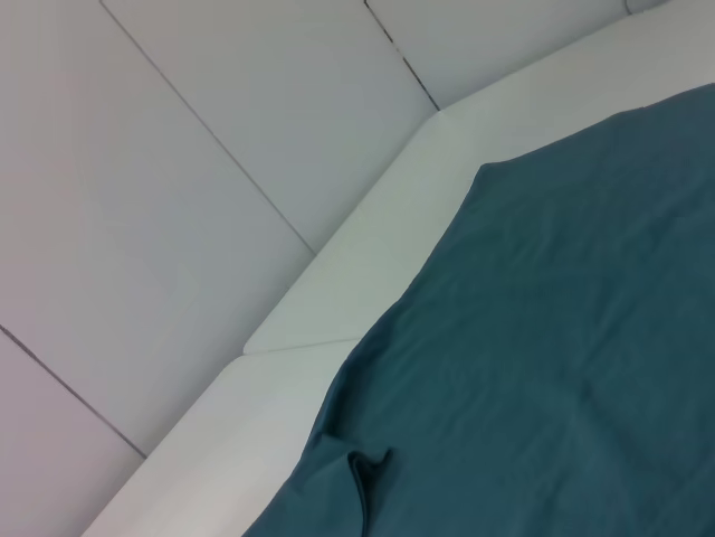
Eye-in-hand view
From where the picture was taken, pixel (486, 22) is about 105.4 centimeters away.
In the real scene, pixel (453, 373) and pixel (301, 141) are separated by 63.4 centimeters, point to point.
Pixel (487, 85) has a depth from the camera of 113.5 centimeters.
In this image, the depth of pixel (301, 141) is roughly 107.3 centimeters.
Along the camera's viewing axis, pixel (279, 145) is 104.9 centimeters out.
